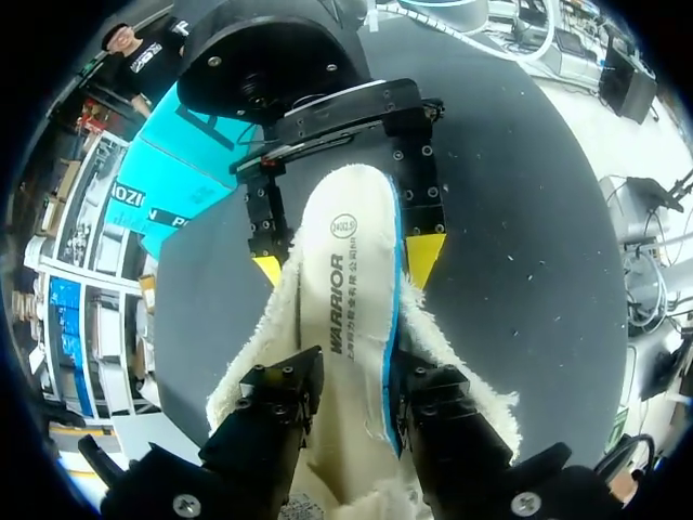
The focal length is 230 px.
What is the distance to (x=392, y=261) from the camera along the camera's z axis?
104mm

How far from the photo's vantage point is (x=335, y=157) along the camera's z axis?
9.08 inches

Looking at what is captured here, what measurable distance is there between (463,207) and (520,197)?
5.5 centimetres

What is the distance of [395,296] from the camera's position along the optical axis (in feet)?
0.332

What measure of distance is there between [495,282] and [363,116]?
5.43 inches

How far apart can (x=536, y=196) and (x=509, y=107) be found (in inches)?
5.34

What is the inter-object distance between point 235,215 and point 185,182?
0.335 feet

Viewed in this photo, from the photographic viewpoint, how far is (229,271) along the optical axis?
0.236 m

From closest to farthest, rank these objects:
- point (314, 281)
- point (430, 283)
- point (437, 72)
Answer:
1. point (314, 281)
2. point (430, 283)
3. point (437, 72)

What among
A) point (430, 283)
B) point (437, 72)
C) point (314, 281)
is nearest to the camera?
point (314, 281)

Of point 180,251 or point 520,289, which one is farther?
point 180,251

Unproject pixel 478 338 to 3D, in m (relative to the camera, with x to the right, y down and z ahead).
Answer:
(0.089, 0.054, 0.129)

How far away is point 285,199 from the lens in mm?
236

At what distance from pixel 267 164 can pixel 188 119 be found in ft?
0.694

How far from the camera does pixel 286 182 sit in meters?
0.245

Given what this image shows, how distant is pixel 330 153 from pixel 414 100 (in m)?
0.148

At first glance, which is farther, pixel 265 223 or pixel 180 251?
pixel 180 251

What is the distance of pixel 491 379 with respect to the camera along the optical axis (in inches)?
4.55

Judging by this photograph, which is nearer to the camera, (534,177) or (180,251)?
(534,177)

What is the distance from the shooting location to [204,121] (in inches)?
9.19

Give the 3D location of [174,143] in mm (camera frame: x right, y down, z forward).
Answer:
(-222, -149, 207)

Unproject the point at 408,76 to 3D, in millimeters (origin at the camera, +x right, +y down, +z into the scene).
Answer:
(92, -268, 248)

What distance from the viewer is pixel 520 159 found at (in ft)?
0.508
